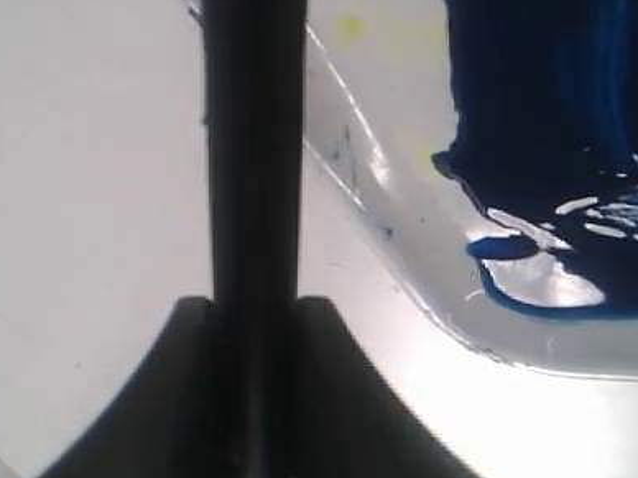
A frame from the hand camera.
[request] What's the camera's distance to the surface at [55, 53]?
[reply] Around 20.9 centimetres.
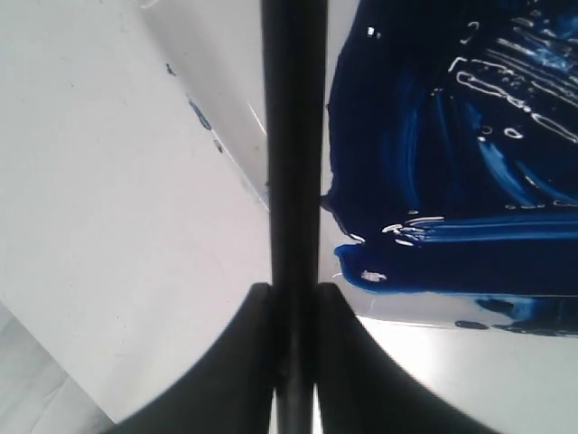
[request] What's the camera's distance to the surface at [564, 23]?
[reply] Around 11.1 centimetres.
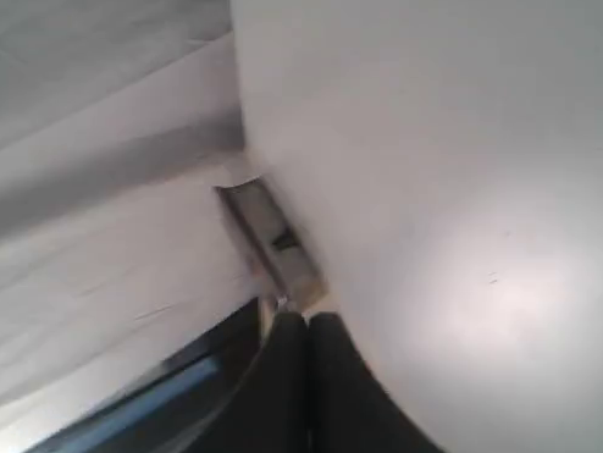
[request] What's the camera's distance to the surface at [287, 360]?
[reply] Around 9.6 centimetres.
